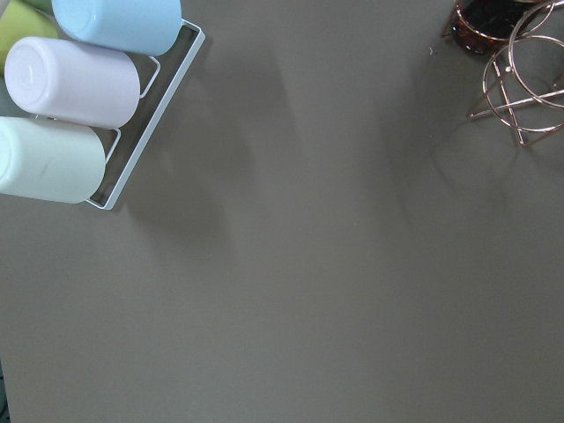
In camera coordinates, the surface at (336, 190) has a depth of 43 cm.
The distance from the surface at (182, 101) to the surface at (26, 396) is 37 cm.
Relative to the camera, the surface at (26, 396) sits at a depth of 46 cm.
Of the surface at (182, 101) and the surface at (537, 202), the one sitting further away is the surface at (182, 101).
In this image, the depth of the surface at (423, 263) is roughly 41 cm.
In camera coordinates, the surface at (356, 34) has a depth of 44 cm.
